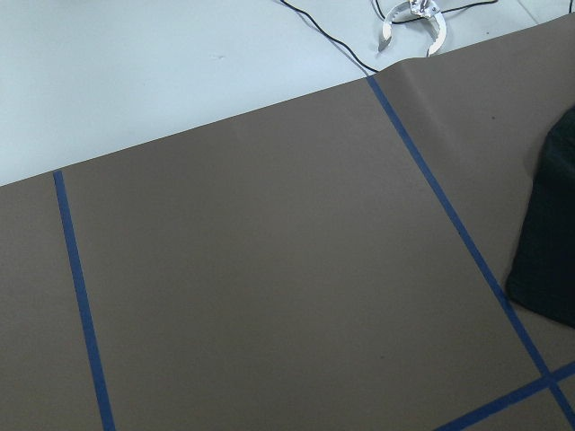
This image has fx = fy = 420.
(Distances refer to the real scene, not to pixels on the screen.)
The segment joining the spot at pixel (491, 132) and the spot at pixel (379, 352) has a length of 31.0 centimetres.
Measured from the camera, the farther of the spot at pixel (250, 400) and the spot at pixel (511, 263) is the spot at pixel (511, 263).
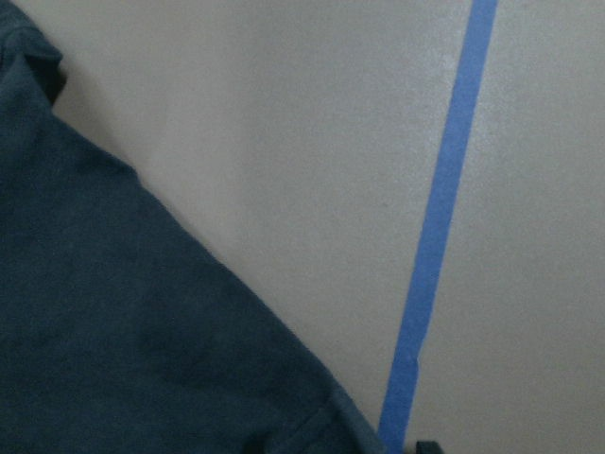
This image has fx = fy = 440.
The segment joining the spot at pixel (276, 52) and the spot at pixel (241, 409) has a length of 14.4 centimetres.
